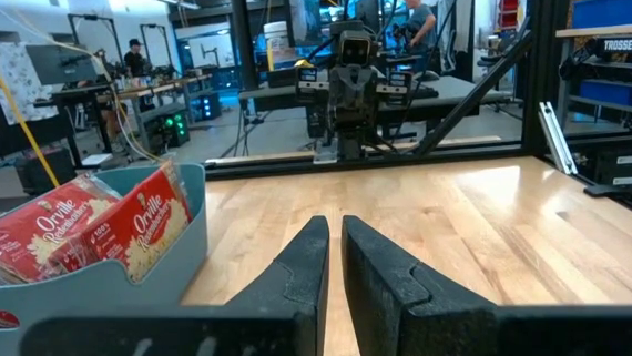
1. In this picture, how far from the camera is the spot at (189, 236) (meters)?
0.41 m.
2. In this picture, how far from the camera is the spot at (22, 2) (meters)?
4.30 m.
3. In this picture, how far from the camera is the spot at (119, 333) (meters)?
0.03 m.
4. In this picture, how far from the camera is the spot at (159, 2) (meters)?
5.26 m.
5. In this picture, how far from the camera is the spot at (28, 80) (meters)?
4.03 m.
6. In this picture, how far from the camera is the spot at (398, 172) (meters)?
0.73 m.
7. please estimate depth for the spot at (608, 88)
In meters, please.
3.06 m.
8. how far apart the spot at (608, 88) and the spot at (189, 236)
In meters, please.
3.79 m.
